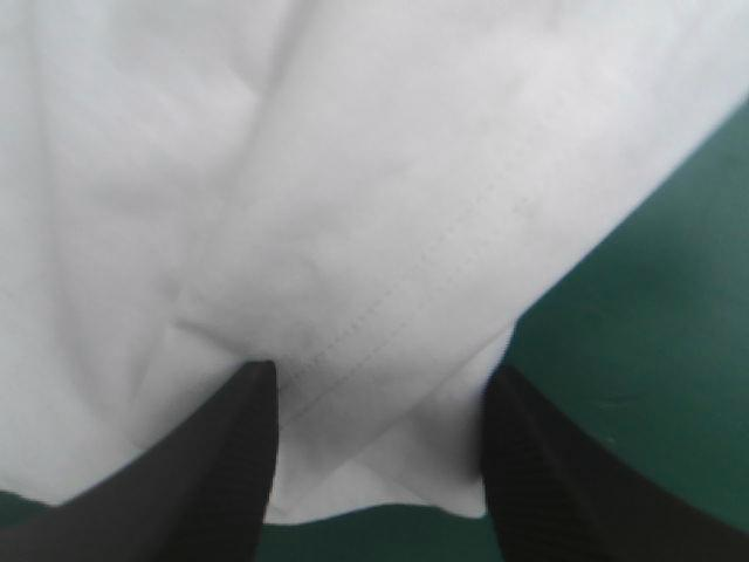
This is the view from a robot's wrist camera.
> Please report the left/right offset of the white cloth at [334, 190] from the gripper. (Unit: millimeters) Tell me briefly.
About 9 mm to the left.
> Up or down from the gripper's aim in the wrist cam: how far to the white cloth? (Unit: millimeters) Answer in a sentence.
Go 47 mm up.
